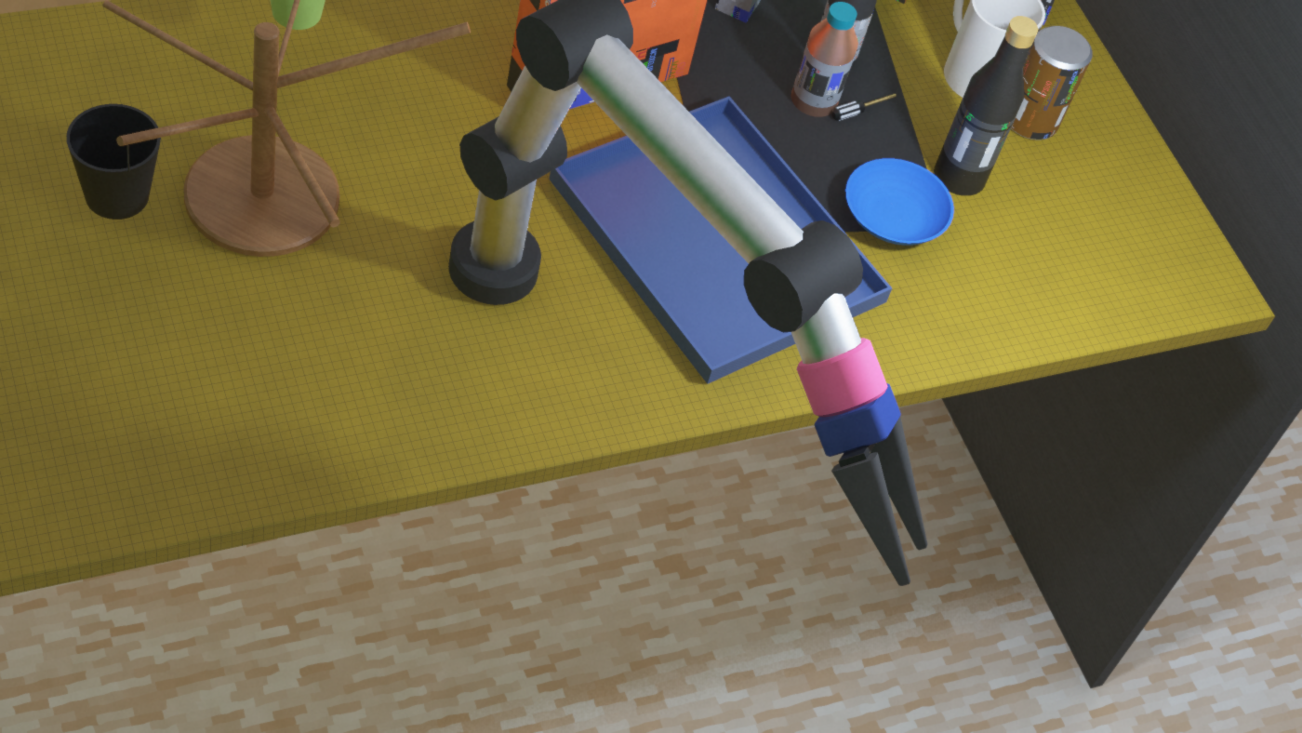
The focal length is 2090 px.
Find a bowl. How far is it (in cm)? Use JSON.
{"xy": [899, 201], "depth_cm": 226.9}
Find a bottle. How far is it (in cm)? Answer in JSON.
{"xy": [986, 113], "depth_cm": 219.6}
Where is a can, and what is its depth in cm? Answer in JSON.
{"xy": [1051, 80], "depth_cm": 228.9}
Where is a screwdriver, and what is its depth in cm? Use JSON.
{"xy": [854, 108], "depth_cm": 232.8}
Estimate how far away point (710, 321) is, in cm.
212.7
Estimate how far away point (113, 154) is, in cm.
200.9
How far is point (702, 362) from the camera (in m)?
2.074
